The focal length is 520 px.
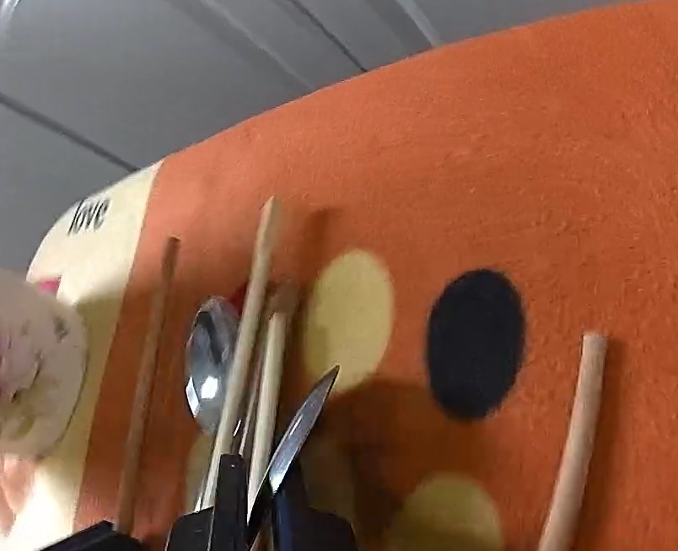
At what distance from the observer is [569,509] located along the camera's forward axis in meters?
0.091

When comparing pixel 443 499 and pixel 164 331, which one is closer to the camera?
pixel 443 499

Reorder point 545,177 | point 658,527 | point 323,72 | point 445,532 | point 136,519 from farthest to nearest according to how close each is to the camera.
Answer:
1. point 323,72
2. point 136,519
3. point 545,177
4. point 445,532
5. point 658,527

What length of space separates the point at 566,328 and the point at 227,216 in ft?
0.452

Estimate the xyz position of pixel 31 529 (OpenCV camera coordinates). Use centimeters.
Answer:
(-15.5, 12.9, 20.9)

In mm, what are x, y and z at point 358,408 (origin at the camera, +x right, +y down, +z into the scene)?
(6, 34, 133)

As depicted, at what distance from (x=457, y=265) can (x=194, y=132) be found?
25.01 inches

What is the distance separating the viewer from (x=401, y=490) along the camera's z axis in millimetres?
116

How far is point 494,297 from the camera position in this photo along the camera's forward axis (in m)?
0.123

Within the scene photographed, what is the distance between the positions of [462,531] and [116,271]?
0.208m

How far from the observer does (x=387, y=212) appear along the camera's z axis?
0.505ft

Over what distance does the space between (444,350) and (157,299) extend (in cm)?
13.1

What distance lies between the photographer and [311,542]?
0.284 feet

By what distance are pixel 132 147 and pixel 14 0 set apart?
0.328 meters

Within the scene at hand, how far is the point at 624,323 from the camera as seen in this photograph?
0.101m

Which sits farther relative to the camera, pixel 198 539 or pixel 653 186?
pixel 653 186

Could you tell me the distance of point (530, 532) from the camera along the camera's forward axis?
0.311ft

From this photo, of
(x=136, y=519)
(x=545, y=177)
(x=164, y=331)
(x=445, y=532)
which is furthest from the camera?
(x=164, y=331)

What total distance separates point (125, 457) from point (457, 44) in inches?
7.77

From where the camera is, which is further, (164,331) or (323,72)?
(323,72)

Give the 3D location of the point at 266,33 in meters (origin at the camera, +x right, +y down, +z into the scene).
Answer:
(-0.065, -0.255, 0.500)

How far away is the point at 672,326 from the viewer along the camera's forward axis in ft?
0.310

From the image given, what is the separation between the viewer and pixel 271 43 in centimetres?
51.3
